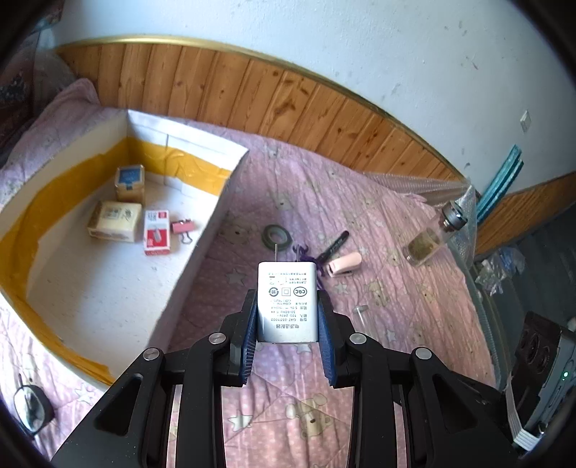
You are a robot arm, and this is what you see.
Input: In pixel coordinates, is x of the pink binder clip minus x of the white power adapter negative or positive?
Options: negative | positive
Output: negative
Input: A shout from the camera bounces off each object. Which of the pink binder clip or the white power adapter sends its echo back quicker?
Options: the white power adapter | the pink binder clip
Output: the white power adapter
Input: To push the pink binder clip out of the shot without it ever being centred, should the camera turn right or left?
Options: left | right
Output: right
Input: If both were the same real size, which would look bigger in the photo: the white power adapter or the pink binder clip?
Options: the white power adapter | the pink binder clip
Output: the white power adapter
